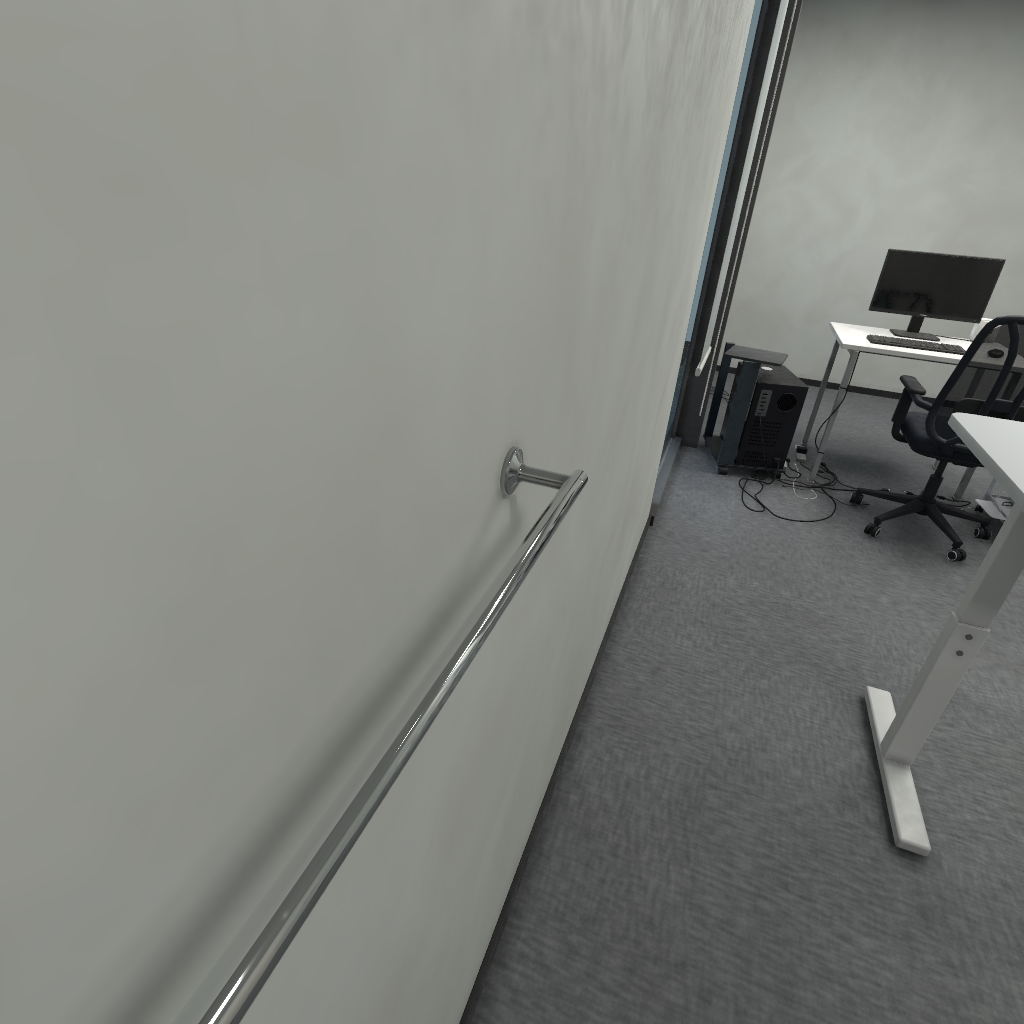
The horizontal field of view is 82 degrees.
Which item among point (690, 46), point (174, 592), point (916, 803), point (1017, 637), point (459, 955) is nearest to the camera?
point (174, 592)

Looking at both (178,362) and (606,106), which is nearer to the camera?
(178,362)

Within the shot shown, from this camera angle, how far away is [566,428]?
0.76m

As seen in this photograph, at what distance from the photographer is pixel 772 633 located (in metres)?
2.12

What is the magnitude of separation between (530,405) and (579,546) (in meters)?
0.52

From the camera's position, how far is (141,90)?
0.17 meters

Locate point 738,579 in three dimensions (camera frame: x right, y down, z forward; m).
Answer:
(0.932, 0.278, 2.415)

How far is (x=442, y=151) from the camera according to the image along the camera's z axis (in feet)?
1.07

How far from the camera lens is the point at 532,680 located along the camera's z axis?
3.085ft

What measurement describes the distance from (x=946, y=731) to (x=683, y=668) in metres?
0.78

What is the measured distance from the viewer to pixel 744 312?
16.760ft

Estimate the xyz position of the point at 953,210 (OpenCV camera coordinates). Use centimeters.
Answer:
(325.6, -222.3, 432.7)

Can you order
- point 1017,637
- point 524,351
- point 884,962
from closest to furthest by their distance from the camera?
point 524,351 → point 884,962 → point 1017,637

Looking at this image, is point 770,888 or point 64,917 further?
point 770,888

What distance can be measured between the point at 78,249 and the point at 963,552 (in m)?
3.29

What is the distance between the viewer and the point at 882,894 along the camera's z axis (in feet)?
4.37

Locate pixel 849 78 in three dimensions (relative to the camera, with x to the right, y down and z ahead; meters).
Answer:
(2.427, -3.117, 4.219)

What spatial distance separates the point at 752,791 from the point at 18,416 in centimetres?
175.8

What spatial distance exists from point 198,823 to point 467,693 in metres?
0.37

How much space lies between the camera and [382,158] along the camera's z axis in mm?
277

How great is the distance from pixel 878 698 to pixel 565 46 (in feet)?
6.48

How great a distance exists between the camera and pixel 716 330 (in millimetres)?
3332

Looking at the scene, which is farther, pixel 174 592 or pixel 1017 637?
pixel 1017 637
